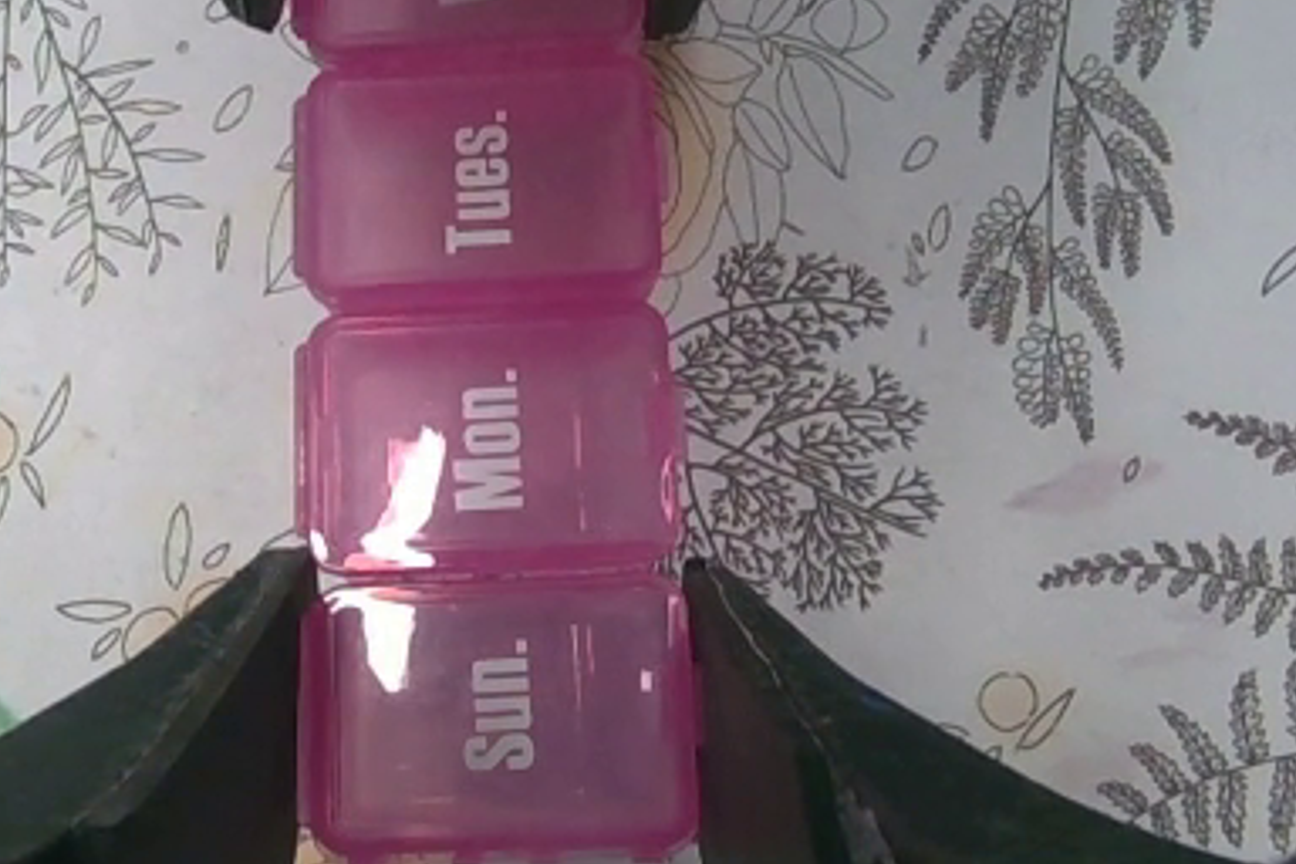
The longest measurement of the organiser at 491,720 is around 3.8cm.
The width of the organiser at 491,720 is 2.7cm.
